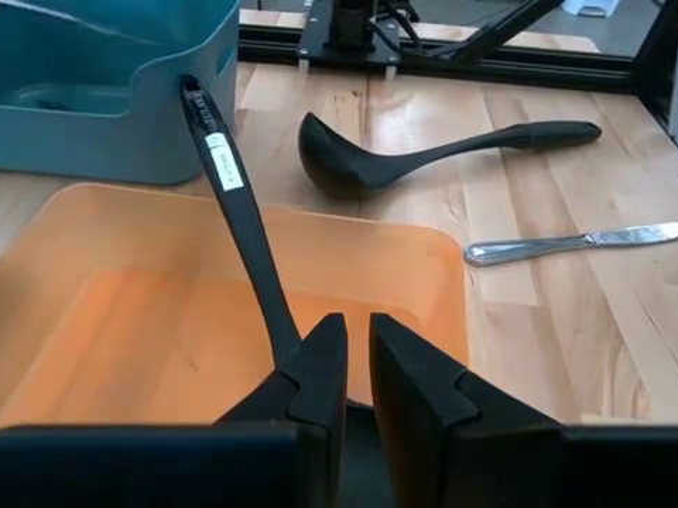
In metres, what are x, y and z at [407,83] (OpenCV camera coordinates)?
(0.083, -0.208, 0.565)

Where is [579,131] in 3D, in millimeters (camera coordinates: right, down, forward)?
(246, -125, 478)

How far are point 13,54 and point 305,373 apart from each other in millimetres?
508

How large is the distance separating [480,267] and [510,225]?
0.063 metres

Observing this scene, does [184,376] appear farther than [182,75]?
No

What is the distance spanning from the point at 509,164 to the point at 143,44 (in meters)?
0.375

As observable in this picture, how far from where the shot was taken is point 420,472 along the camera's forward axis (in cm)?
7.0

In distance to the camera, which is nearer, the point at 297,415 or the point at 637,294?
the point at 297,415

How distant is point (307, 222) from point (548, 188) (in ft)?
0.861

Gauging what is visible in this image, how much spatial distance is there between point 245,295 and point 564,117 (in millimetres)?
430

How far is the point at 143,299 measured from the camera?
0.308 meters

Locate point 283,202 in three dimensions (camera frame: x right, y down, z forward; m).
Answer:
(-0.048, -0.044, 0.392)

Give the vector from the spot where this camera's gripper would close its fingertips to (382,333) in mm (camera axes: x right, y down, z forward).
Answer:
(4, -4, -18)

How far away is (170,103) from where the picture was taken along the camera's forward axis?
327 mm

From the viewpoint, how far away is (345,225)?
0.290 meters

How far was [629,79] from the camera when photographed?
57.5 centimetres

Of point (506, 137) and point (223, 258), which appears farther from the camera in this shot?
point (506, 137)

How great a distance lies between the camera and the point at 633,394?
0.290m

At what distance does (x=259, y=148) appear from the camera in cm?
44.5

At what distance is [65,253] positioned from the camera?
30.4 centimetres

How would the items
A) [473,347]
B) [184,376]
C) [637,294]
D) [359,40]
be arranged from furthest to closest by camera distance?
[359,40]
[637,294]
[473,347]
[184,376]

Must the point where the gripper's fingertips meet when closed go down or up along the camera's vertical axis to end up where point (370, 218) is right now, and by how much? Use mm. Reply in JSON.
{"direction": "up", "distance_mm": 50}

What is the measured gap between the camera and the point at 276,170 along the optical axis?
0.423 metres

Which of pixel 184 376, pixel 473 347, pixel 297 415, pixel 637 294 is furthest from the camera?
pixel 637 294

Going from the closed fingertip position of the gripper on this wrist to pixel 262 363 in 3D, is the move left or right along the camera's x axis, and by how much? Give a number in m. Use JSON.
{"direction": "left", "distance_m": 0.053}

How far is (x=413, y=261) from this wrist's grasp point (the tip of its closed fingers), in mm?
200

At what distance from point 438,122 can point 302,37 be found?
21.6 centimetres
